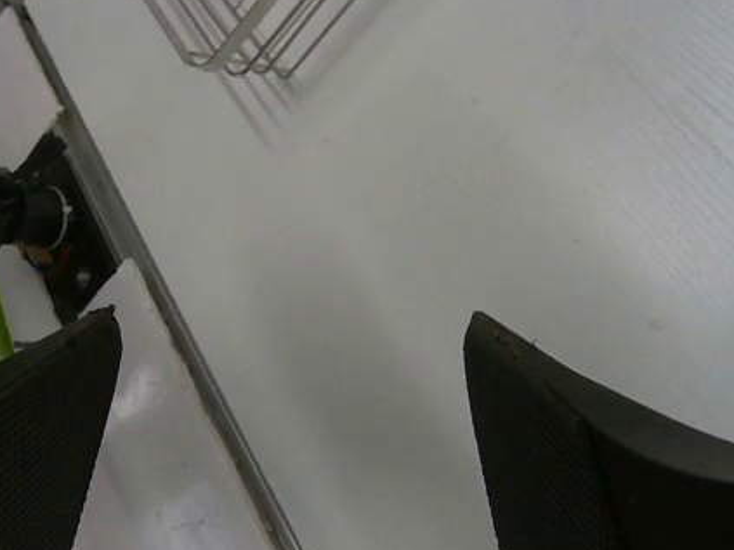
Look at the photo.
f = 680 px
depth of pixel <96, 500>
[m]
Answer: That's 0.634 m.
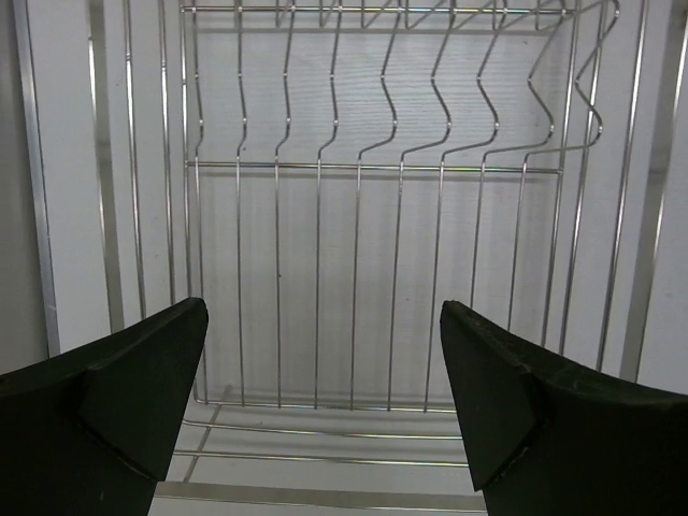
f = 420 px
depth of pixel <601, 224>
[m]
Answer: That's 0.334 m.
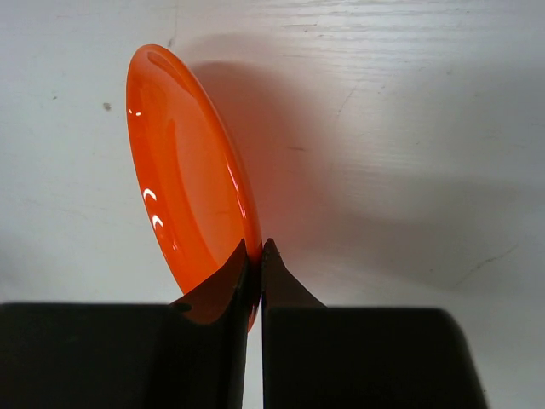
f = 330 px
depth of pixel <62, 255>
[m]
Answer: That's 0.337 m.
